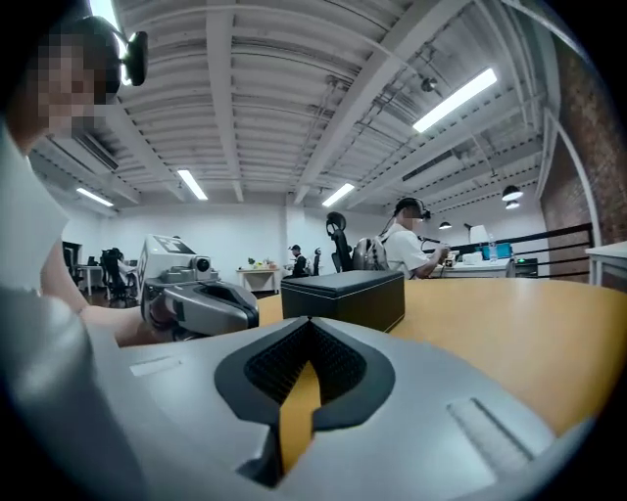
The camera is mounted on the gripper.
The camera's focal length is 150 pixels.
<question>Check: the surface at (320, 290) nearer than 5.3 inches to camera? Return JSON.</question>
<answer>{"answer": false}</answer>
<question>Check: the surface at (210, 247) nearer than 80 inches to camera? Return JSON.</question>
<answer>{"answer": false}</answer>
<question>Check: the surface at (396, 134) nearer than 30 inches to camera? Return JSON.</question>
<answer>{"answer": false}</answer>
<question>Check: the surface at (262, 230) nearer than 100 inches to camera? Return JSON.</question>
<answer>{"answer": false}</answer>
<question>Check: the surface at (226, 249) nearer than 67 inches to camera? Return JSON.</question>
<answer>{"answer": false}</answer>
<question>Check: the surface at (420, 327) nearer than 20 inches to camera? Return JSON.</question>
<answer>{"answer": true}</answer>
